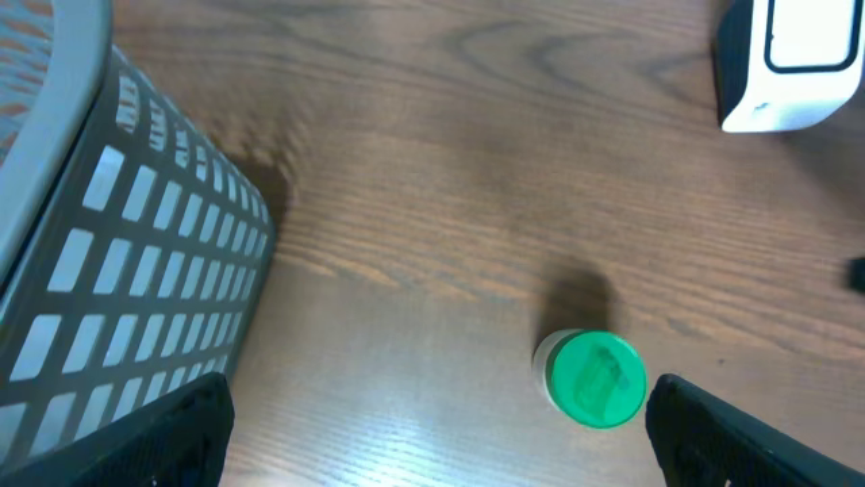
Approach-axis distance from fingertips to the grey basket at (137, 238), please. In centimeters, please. About 11.7 cm.
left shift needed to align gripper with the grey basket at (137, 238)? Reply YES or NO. YES
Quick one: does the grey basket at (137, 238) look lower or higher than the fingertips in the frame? Higher.
